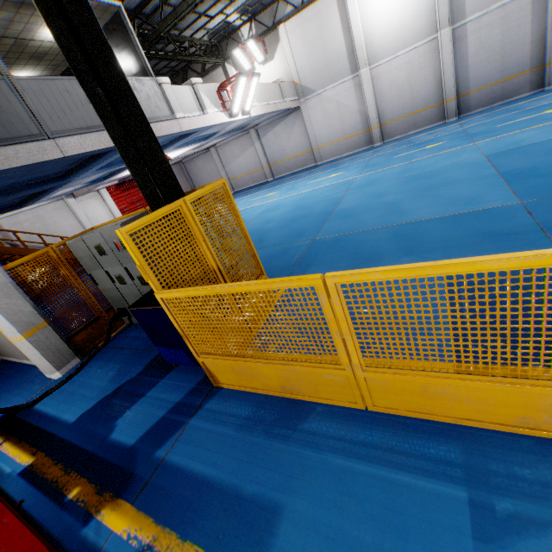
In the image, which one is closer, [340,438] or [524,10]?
[340,438]

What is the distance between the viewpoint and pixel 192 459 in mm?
2828

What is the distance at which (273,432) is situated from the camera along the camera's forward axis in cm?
276

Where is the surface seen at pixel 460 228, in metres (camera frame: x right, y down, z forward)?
(3.27, -0.85, 4.91)

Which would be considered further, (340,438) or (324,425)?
(324,425)

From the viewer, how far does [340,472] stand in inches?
88.3

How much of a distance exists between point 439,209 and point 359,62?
46.4ft

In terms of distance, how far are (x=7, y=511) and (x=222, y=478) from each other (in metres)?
1.79

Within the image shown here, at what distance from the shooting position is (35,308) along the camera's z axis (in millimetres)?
5242

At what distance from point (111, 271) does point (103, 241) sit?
70 cm

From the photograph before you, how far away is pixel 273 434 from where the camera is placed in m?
2.74

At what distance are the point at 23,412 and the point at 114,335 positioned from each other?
1.93m

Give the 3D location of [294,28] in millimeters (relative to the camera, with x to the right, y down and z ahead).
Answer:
(1069, -14241, 15906)

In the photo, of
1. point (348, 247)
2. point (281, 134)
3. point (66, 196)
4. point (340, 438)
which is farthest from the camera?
point (281, 134)

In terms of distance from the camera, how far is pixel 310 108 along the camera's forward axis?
17750 millimetres

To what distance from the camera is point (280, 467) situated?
8.03ft

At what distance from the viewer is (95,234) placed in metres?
5.11

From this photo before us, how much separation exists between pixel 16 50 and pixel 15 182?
3808 millimetres

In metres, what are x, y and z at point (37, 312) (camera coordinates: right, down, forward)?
(-4.52, 0.70, 5.23)

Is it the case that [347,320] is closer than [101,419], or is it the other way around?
[347,320]

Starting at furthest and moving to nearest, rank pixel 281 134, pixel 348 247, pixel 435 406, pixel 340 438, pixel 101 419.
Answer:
1. pixel 281 134
2. pixel 348 247
3. pixel 101 419
4. pixel 340 438
5. pixel 435 406

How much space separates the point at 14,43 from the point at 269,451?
11612 millimetres

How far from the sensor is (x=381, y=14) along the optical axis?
46.4ft
